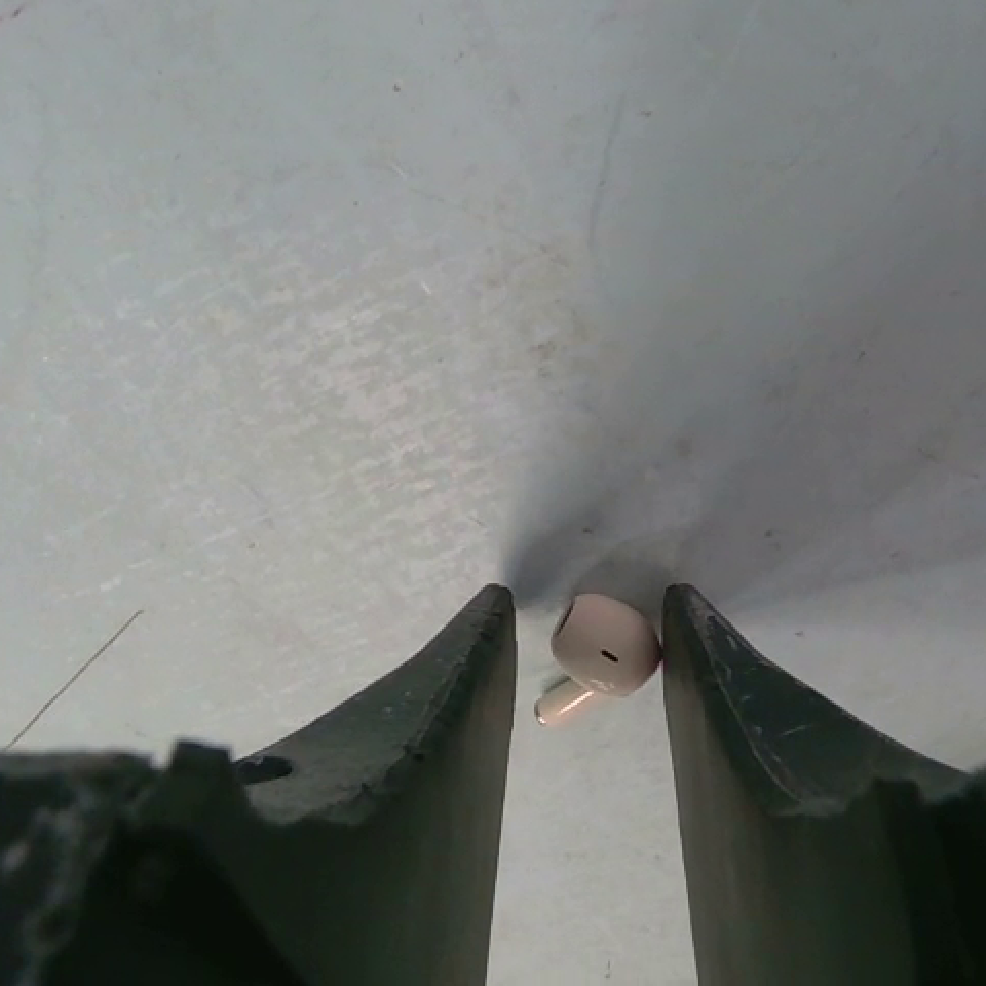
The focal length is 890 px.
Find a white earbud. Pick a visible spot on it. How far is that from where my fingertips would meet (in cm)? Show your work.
Where the fingertips would meet: at (584, 600), depth ~ 14.9 cm
White earbud: at (602, 637), depth ~ 14.7 cm
Forward = object depth - fingertip depth = 14.7 - 14.9 = -0.2 cm
Right of the fingertips ~ 0.3 cm
Down from the fingertips ~ 0.6 cm
Distance = sqrt(forward**2 + right**2 + down**2) = sqrt((-0.2)**2 + 0.3**2 + 0.6**2) = 0.7 cm
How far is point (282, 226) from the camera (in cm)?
12.3
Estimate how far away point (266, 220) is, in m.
0.123
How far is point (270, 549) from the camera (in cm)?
15.1
